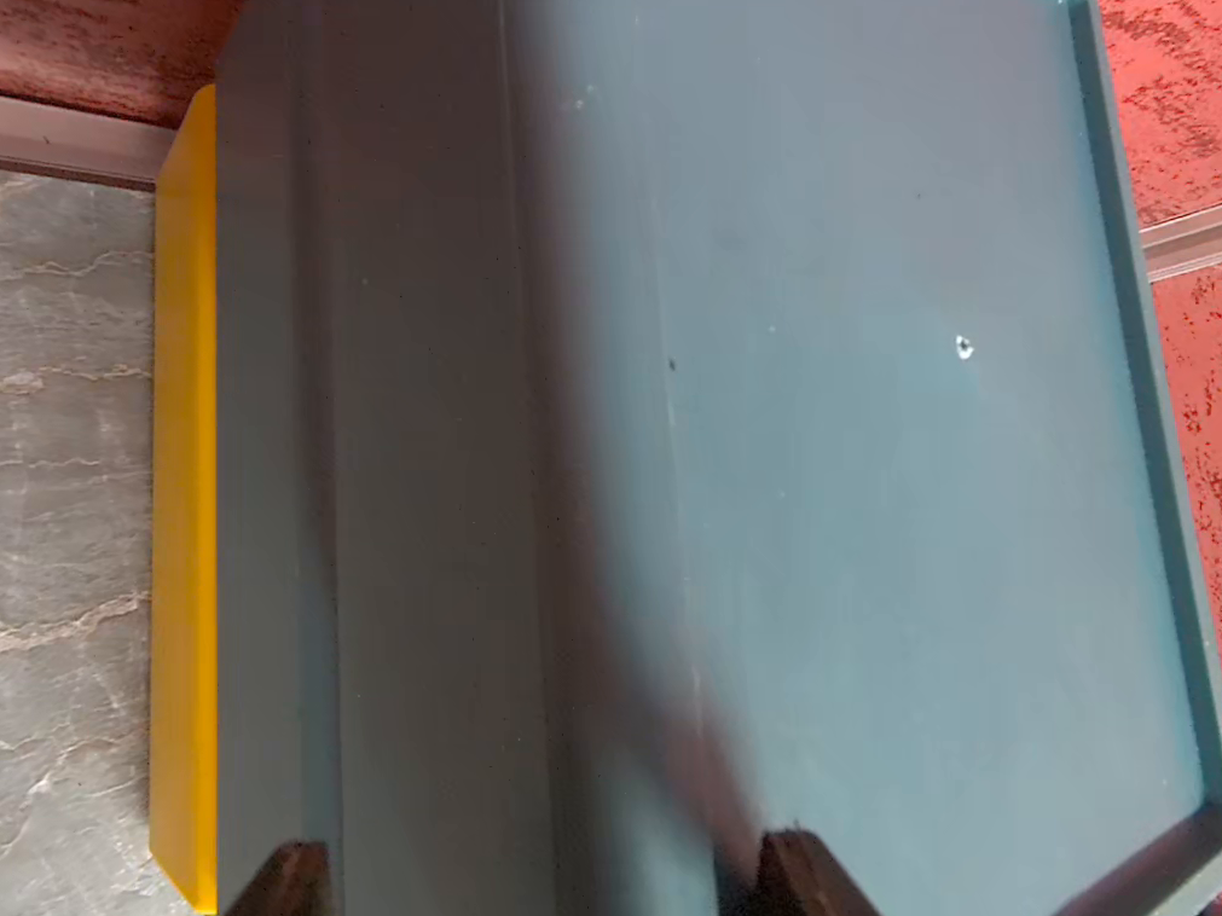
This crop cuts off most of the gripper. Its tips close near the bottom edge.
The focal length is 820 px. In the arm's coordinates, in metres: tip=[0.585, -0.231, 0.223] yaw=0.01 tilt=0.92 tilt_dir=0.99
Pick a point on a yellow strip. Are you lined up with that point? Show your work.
Yellow strip: at (186, 183)
Going straight down, the gripper lands at: (545, 877)
Gap right in the image ~ -0.021 m
Gap up in the image ~ 0.145 m
Image right, in the arm's axes = (cos(yaw), sin(yaw)) = (cos(0.01), sin(0.01)) = (1.000, 0.010)
Image up, in the arm's axes = (-sin(yaw), cos(yaw)) = (-0.010, 1.000)
Move = gap right * image right + gap up * image up = -0.021 * (1.000, 0.010) + 0.145 * (-0.010, 1.000) = (-0.022, 0.145) m
Target = tip + move = (0.585, -0.231) + (-0.022, 0.145) = (0.563, -0.086) m
Length of the move = sqrt((-0.022)**2 + 0.145**2) = 0.147 m
Lined up (within 0.02 m)? 0.147 >= 0.02, so no
